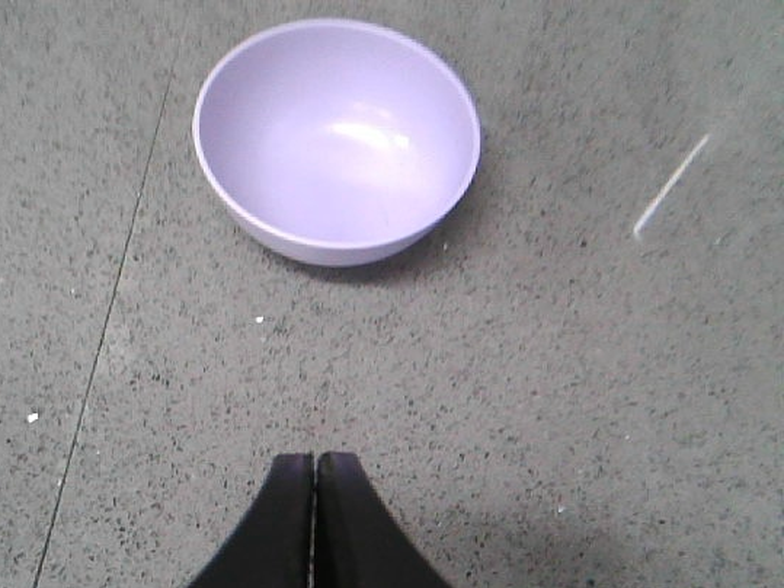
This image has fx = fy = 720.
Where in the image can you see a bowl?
x=336, y=138

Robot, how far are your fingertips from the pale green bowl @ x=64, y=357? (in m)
No pale green bowl in view, so I can't say.

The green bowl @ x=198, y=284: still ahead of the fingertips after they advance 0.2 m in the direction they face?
I can't spot any green bowl.

